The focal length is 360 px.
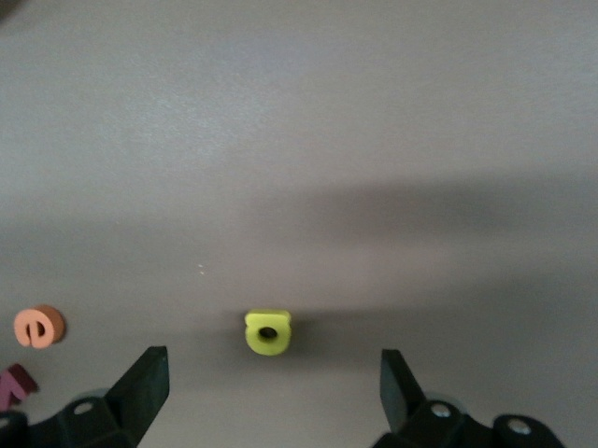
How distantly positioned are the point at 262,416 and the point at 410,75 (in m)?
0.209

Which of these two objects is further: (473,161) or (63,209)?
(63,209)

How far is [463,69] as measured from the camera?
0.173m

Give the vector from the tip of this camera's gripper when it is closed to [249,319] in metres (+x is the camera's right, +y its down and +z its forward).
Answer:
(-0.018, -0.008, 0.036)

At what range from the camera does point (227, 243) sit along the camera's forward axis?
201mm

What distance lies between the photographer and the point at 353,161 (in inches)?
7.33

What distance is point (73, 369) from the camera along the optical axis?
22.5 centimetres

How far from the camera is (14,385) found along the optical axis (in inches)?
8.84

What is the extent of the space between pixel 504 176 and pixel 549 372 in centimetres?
11.2

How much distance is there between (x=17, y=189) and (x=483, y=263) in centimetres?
26.4

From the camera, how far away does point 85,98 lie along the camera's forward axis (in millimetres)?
194

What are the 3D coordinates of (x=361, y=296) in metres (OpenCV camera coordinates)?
(0.033, 0.039, 0.199)

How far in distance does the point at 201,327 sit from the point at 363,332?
94mm

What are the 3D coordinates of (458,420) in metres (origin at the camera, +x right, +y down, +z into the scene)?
(0.044, 0.054, 0.100)

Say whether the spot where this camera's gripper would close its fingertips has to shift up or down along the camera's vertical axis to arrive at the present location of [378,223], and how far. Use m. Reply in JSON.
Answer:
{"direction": "up", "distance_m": 0.061}

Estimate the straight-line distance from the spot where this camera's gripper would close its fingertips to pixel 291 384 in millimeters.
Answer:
59

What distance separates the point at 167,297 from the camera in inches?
8.27

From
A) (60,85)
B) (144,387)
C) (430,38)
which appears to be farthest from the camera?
(60,85)

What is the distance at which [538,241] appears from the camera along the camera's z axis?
184mm

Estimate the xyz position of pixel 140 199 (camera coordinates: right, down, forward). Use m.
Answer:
(-0.090, -0.015, 0.201)

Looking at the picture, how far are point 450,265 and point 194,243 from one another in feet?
0.458

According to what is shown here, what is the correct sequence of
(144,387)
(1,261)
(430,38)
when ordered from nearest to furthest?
(144,387) < (430,38) < (1,261)

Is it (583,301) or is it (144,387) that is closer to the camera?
(144,387)

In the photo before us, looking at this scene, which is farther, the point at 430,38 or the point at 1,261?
the point at 1,261

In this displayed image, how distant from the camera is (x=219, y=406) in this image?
22.0 centimetres

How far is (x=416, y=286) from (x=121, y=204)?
0.170 meters

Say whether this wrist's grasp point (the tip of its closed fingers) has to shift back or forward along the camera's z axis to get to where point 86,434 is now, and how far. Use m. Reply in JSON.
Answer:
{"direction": "back", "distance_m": 0.069}
